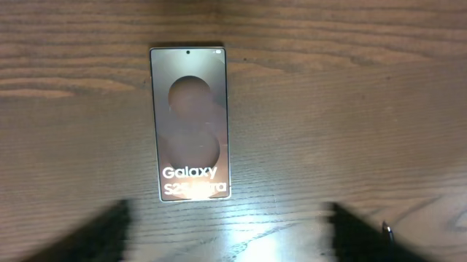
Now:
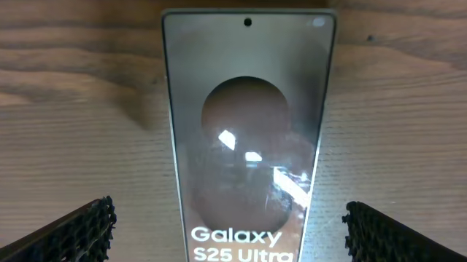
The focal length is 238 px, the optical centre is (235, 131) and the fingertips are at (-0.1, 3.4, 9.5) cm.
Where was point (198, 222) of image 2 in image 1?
[167, 164]
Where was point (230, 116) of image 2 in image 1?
[182, 95]
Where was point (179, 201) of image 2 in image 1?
[155, 150]
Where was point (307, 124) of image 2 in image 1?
[220, 98]
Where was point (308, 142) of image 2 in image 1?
[222, 107]
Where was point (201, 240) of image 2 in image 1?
[169, 177]
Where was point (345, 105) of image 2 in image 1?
[240, 91]
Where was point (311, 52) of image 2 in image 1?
[216, 64]
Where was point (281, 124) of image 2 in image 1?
[207, 99]
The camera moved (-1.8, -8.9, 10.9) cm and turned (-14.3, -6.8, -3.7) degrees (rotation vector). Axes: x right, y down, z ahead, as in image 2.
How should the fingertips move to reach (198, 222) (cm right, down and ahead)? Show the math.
In image 1: (167, 164)
Lens distortion: small
With the camera's turn undone = (167, 164) rotated by (14.3, 6.8, 3.7) degrees = (197, 101)
Disparity in y = 101 − 222 = -121 px
Pixels from centre = 101 − 131 = -30 px
Depth = (focal length × move down − pixels from centre × move ahead) / disparity = (238 × (-8.9) − (-30) × 10.9) / (-121) = (-2118.2 − (-327)) / (-121) = -1791.2 / (-121) = 14.8 cm
Right of the camera = (x − centre x) × depth / focal length = (198 − 235) × 14.8 / 238 = -2.3 cm
Down from the camera = (y − centre y) × depth / focal length = (222 − 131) × 14.8 / 238 = 5.7 cm
From the fingertips = (right, down, depth) − fingertips = (-2.3, 5.7, 14.8) − (-0.1, 3.4, 9.5) = (-2.2, 2.3, 5.3) cm
If I closed now, would that point be between the fingertips? no
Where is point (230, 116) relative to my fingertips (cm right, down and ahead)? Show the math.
In image 1: (182, 95)
Lens distortion: small
With the camera's turn undone = (182, 95) rotated by (14.3, 6.8, 3.7) degrees = (213, 29)
Disparity in y = 29 − 116 = -87 px
Pixels from centre = 29 − 131 = -102 px
Depth = (focal length × move down − pixels from centre × move ahead) / disparity = (238 × (-8.9) − (-102) × 10.9) / (-87) = (-2118.2 − (-1111.8)) / (-87) = -1006.4 / (-87) = 11.6 cm
Right of the camera = (x − centre x) × depth / focal length = (230 − 235) × 11.6 / 238 = -0.2 cm
Down from the camera = (y − centre y) × depth / focal length = (116 − 131) × 11.6 / 238 = -0.7 cm
From the fingertips = (right, down, depth) − fingertips = (-0.2, -0.7, 11.6) − (-0.1, 3.4, 9.5) = (-0.1, -4.1, 2.1) cm
If I closed now, would that point be between the fingertips? no
